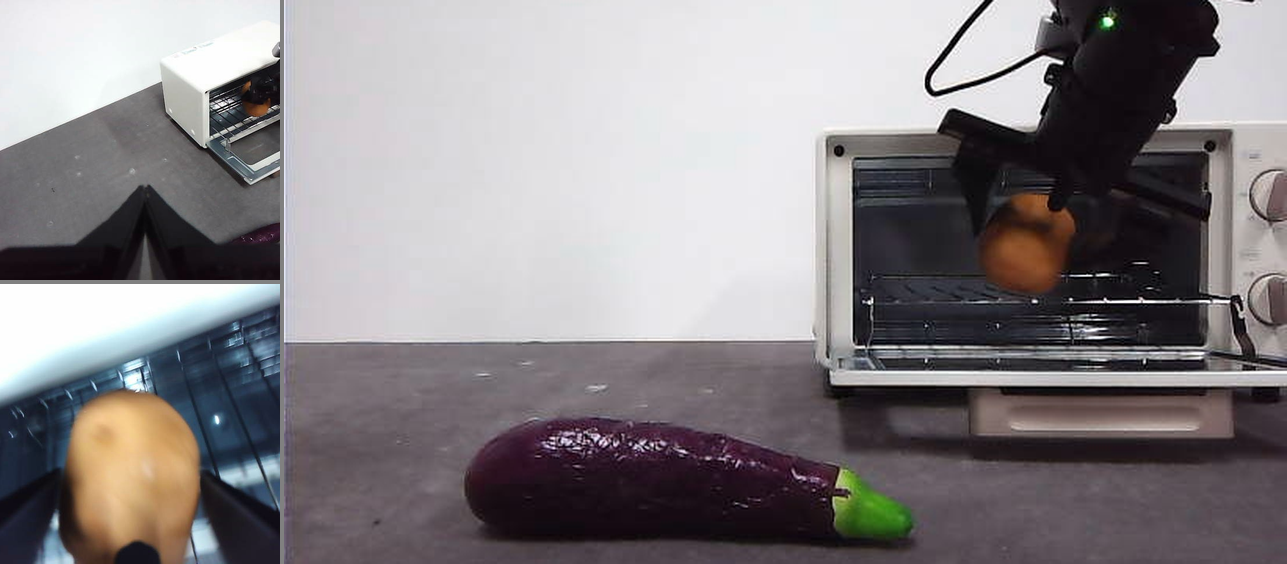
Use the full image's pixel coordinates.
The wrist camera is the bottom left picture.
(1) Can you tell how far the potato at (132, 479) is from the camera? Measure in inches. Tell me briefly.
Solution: The potato at (132, 479) has a depth from the camera of 3.7 in.
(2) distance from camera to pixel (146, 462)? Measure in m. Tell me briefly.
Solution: The camera is separated from pixel (146, 462) by 0.094 m.
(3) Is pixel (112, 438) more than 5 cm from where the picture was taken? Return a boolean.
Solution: True
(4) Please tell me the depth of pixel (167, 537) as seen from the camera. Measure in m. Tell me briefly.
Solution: The range from the camera to pixel (167, 537) is 0.093 m.
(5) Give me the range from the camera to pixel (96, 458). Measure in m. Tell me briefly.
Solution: In camera coordinates, pixel (96, 458) has a depth of 0.098 m.
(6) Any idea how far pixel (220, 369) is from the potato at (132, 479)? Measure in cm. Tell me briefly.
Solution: A string stretched from pixel (220, 369) to the potato at (132, 479) would measure 18.0 cm.
